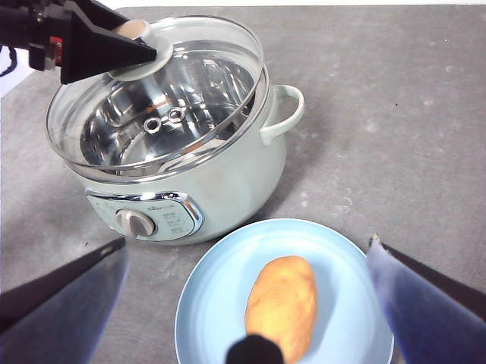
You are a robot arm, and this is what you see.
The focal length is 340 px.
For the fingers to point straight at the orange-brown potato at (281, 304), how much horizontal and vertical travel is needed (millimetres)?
27 millimetres right, then 126 millimetres down
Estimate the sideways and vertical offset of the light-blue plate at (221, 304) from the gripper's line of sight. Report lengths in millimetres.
28 millimetres left, then 174 millimetres down
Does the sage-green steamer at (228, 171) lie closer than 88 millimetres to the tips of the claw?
No
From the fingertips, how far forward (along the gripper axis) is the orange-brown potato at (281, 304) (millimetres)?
About 113 millimetres
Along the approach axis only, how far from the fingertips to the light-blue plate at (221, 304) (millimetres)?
About 168 millimetres
